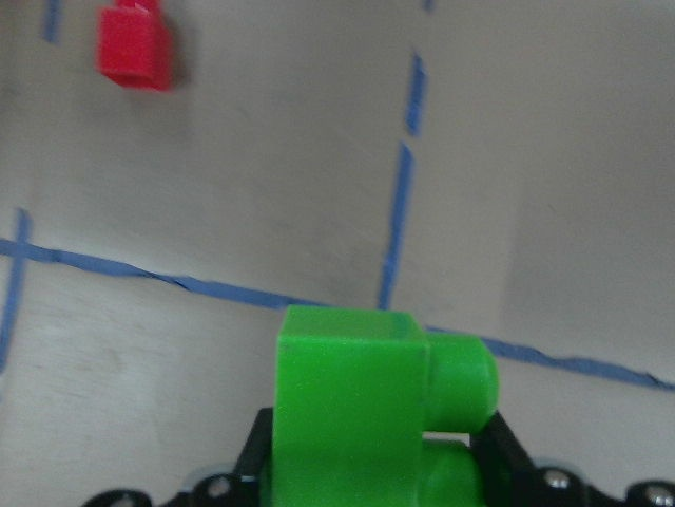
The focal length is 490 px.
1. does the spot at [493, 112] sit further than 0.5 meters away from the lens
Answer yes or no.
no
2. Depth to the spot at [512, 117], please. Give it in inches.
12.0 inches
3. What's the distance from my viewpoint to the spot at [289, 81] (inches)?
12.2 inches
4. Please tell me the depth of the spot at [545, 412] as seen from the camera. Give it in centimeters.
30.8 centimeters
